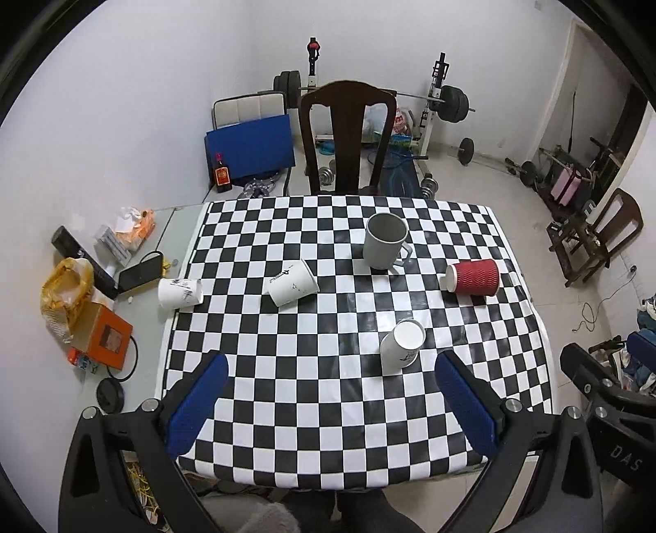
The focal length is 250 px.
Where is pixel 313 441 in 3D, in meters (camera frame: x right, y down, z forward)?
(-0.028, 0.271, 0.353)

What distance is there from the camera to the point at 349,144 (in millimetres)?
982

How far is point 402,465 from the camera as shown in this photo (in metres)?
0.325

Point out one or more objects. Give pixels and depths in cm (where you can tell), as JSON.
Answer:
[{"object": "white paper cup", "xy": [401, 344], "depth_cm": 36.2}, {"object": "checkered table", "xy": [328, 393], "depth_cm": 40.0}, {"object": "red ribbed cup", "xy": [472, 276], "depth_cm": 45.6}, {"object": "grey mug", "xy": [384, 241]}, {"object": "dark wooden chair", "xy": [347, 135], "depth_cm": 95.3}, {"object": "orange box", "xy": [107, 343]}]

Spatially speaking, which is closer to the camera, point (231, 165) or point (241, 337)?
point (241, 337)

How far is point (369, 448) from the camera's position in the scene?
0.345 m

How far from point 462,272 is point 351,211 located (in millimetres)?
315

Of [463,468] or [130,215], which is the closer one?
[463,468]

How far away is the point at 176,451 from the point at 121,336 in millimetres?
538

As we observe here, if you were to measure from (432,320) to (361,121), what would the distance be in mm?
865

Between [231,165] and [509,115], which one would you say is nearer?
[231,165]

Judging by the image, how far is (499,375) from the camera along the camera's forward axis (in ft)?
1.319

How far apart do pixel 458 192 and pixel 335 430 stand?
80.20 inches

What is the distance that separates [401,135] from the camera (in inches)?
67.36

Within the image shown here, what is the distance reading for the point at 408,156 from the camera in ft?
5.687

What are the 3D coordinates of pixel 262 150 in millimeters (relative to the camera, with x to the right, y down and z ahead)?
(-337, -629, 1106)

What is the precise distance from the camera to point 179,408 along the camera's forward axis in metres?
0.067

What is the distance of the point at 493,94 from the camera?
1524mm
